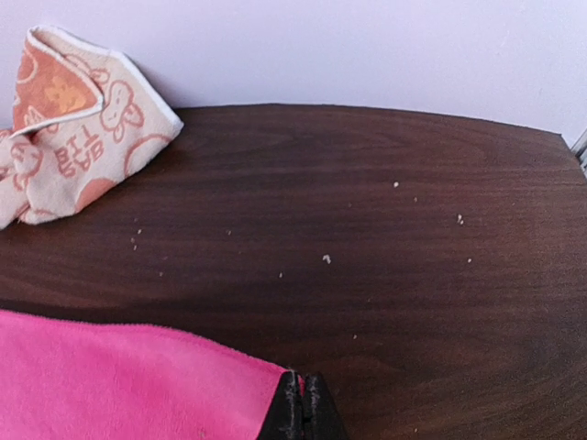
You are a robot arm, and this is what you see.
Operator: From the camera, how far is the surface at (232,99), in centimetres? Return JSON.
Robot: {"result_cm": 28.3}
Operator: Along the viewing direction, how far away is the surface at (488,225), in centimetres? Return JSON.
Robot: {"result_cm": 22.1}
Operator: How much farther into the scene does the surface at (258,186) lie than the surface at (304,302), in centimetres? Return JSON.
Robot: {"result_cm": 4.6}
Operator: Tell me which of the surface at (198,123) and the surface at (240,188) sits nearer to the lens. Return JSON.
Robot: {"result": "surface at (240,188)"}
